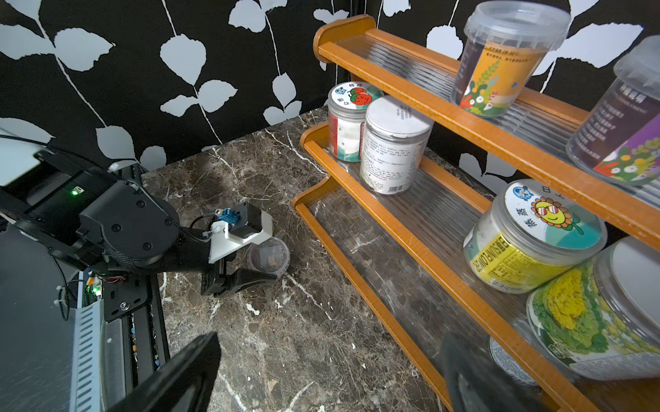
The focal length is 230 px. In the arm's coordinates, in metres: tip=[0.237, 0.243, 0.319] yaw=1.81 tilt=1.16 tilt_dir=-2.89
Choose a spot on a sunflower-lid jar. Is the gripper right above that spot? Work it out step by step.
Sunflower-lid jar: at (537, 233)
Spot straight below the gripper: (333, 398)
Error right in the image ≈ 0.179 m
Error up in the image ≈ 0.093 m
Image right, in the arm's axes = (cos(yaw), sin(yaw)) = (cos(1.81), sin(1.81)) = (-0.237, 0.972)
Image up, in the arm's axes = (-sin(yaw), cos(yaw)) = (-0.972, -0.237)
Move = error right * image right + error up * image up = 0.179 * (-0.237, 0.972) + 0.093 * (-0.972, -0.237) = (-0.133, 0.152) m
Goal = tip + move = (0.237, 0.243) + (-0.133, 0.152) = (0.104, 0.395) m
Distance to move = sqrt((-0.133)^2 + 0.152^2) = 0.202 m
Lined up (within 0.02 m)? 0.202 >= 0.02, so no
